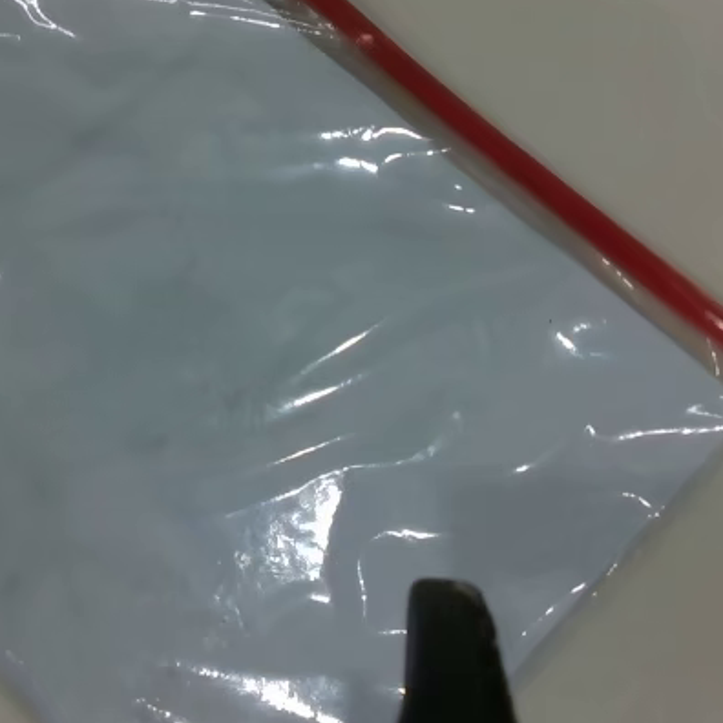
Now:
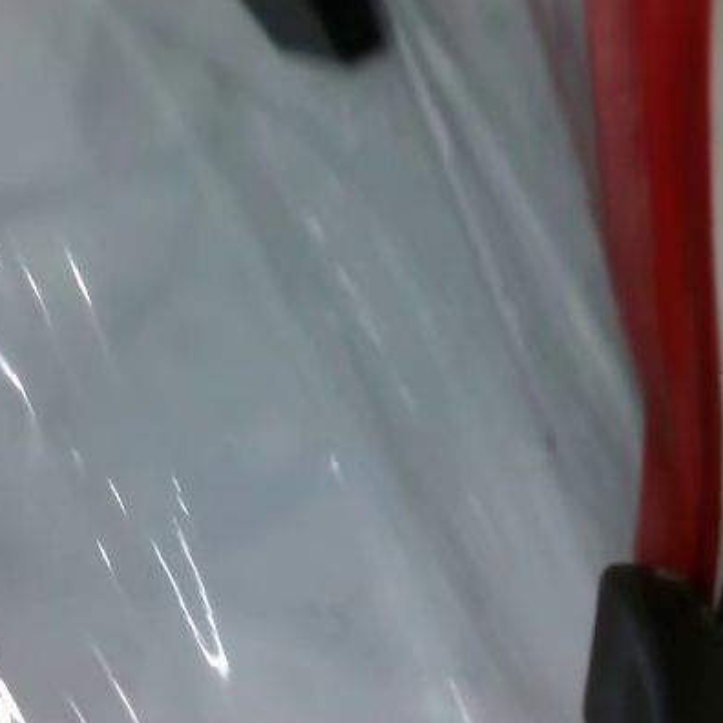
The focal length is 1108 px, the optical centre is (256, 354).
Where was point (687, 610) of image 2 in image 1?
on the gripper
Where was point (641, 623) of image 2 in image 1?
on the gripper
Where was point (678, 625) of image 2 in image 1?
on the gripper
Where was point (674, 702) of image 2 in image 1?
on the gripper
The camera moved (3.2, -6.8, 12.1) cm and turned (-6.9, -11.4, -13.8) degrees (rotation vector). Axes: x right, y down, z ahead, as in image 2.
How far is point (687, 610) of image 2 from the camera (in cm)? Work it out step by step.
In image 1: it moves with the camera, so can't triangulate
Depth ≈ 11.3 cm
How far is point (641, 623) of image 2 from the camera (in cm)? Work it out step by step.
In image 1: it moves with the camera, so can't triangulate
Depth ≈ 11.7 cm
